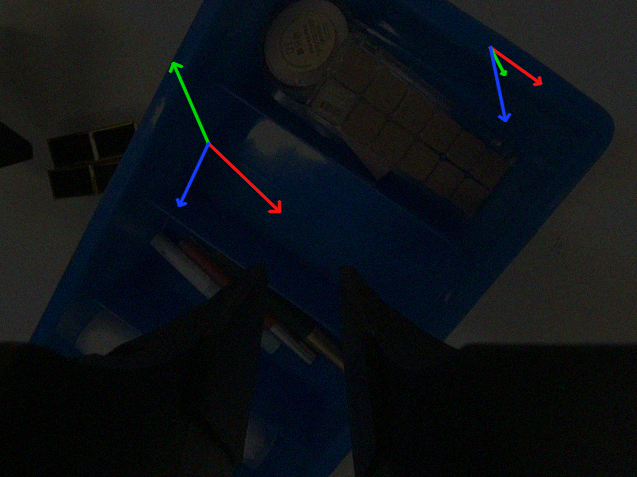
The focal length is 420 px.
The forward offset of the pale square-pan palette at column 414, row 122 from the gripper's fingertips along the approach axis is 0.12 metres.
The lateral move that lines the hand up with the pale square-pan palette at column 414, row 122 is 0.06 metres to the right.
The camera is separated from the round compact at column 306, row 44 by 0.24 metres.
